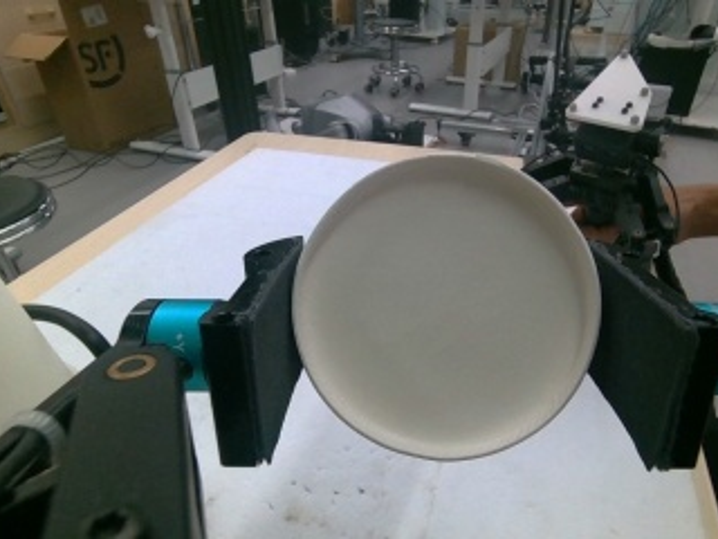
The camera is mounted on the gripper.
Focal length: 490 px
1. From this vantage point, how far off is pixel (456,218)? A rough figure will do. Spell it out.
nine centimetres
2. At what distance from the camera does pixel (191,115) appear? A rough figure will do. Spell it out.
two hundred twenty-four centimetres
3. If I'm looking through this camera, how far away is pixel (404,138)? A rough figure will do. Spell it out.
two hundred three centimetres
4. what depth is pixel (263,77) at
A rough figure will do. Spell it out.
two hundred sixty-two centimetres
5. Depth reading at pixel (84,21)? A rough figure will do. Spell it out.
two hundred seventeen centimetres
6. Okay, how far behind pixel (465,288) does pixel (176,223) sit? A rough figure will do. Spell it out.
forty-five centimetres
7. What's the distance between pixel (456,218) and pixel (263,77)? A rough figure will do. Spell it out.
two hundred seventy-seven centimetres
